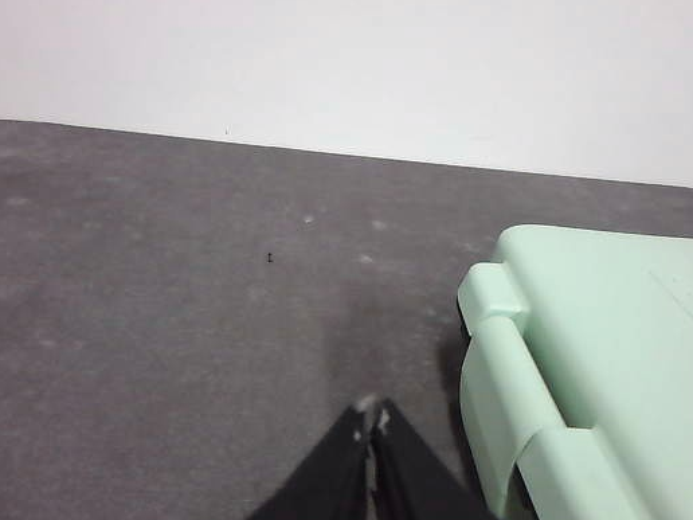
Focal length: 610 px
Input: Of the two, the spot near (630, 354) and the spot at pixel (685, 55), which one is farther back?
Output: The spot at pixel (685, 55)
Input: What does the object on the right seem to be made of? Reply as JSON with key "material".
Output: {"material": "plastic"}
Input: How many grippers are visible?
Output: There is one gripper visible.
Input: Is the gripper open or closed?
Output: The gripper looks closed or almost closed.
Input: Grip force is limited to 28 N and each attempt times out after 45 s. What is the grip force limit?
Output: 28 N
